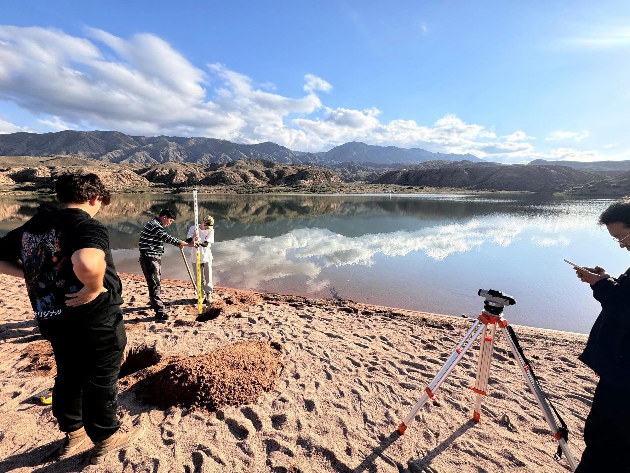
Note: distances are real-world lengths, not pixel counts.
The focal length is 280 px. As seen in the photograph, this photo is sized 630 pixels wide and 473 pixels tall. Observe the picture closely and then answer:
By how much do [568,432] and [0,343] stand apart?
25.4 feet

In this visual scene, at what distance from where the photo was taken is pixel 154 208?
3550 centimetres

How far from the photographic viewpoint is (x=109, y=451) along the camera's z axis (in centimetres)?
253

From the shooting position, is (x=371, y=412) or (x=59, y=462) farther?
(x=371, y=412)

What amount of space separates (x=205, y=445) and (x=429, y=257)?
467 inches

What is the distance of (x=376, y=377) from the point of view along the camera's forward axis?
3918 mm

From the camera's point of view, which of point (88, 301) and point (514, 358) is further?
point (514, 358)

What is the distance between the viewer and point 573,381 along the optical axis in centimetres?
404

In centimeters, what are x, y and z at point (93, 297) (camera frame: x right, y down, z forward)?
(-167, 46, 210)

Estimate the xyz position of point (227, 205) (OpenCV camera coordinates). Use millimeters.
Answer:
(-12477, -4429, 39781)

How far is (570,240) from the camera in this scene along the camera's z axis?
16.9m

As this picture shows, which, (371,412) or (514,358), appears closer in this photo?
(371,412)

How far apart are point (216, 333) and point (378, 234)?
577 inches

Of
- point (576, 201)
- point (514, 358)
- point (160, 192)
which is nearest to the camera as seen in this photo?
point (514, 358)

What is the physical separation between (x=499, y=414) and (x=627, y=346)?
1943mm

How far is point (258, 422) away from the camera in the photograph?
3.04 metres

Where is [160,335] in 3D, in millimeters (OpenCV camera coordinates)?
(-2755, 1759, 4980)

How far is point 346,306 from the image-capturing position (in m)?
7.00

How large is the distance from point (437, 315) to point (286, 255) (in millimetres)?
7492

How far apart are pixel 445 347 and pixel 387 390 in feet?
6.04

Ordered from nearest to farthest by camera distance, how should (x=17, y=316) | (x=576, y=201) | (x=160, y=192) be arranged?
(x=17, y=316) < (x=576, y=201) < (x=160, y=192)

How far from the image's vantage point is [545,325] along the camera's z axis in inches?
268

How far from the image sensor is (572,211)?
33406mm
